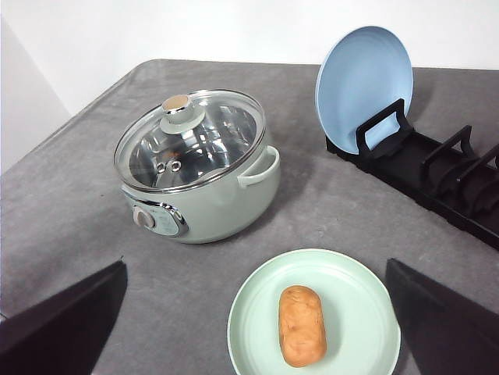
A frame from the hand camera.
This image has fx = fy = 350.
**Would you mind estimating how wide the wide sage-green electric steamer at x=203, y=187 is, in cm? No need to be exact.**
My estimate is 22 centimetres.

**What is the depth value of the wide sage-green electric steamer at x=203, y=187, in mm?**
The depth is 464 millimetres.

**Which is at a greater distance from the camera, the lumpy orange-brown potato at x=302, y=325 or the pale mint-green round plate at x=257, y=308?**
The pale mint-green round plate is further away.

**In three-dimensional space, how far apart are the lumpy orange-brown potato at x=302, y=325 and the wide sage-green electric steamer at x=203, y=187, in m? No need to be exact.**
I get 0.21 metres.

